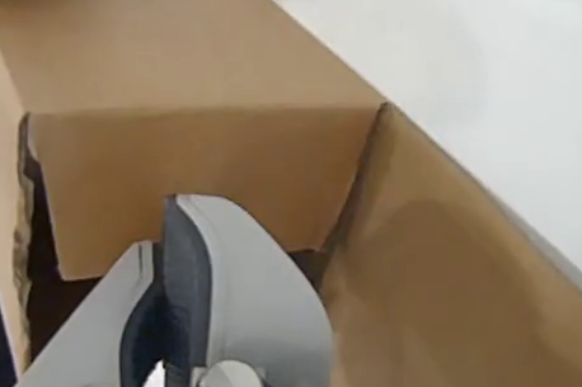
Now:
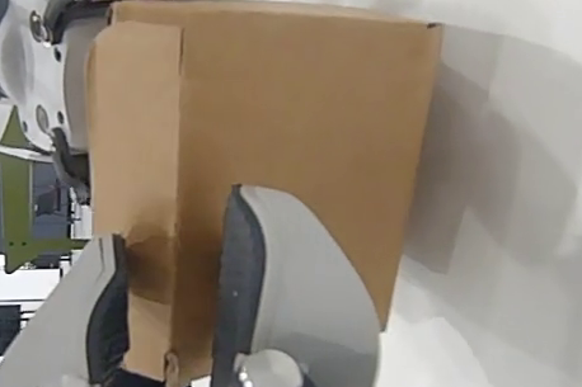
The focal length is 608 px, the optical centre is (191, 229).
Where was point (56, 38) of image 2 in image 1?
out of view
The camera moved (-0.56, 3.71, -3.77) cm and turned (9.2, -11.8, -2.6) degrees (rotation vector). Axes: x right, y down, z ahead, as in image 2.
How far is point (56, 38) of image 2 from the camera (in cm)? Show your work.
In image 1: out of view, so can't triangulate
Depth by eye ~ 22.3 cm
